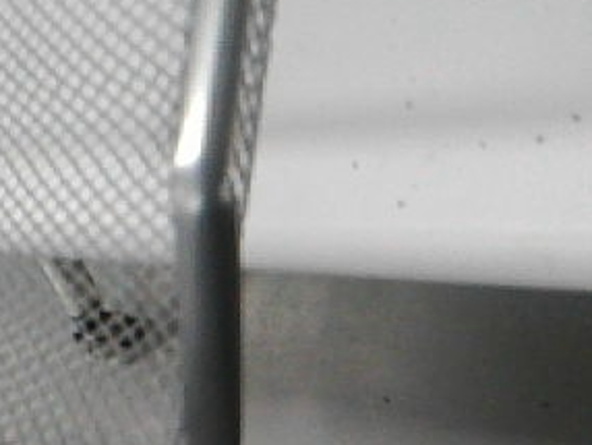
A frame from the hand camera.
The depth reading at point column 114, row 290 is 19.8 cm.
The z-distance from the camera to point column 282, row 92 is 25.7 cm.
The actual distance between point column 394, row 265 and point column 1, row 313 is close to 8.9 cm.
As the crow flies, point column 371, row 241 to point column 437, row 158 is 2.4 cm.
